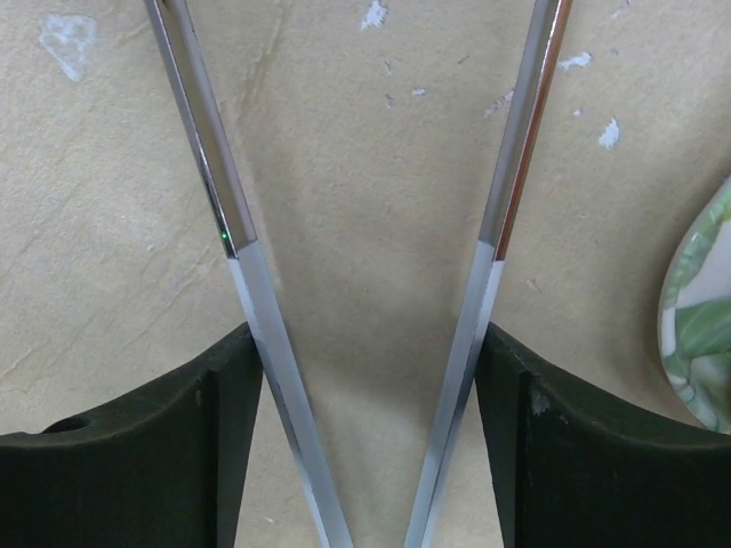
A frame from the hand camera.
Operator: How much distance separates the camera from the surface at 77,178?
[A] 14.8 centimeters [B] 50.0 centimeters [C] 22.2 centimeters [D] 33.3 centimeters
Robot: A
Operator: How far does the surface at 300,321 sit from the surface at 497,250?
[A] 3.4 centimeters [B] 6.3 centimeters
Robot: B
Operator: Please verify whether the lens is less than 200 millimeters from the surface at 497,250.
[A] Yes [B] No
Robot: A
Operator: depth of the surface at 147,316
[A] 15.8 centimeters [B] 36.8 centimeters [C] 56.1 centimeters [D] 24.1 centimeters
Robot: A
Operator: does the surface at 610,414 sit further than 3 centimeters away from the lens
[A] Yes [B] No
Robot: A
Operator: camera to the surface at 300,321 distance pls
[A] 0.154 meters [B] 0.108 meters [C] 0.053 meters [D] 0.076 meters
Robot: A
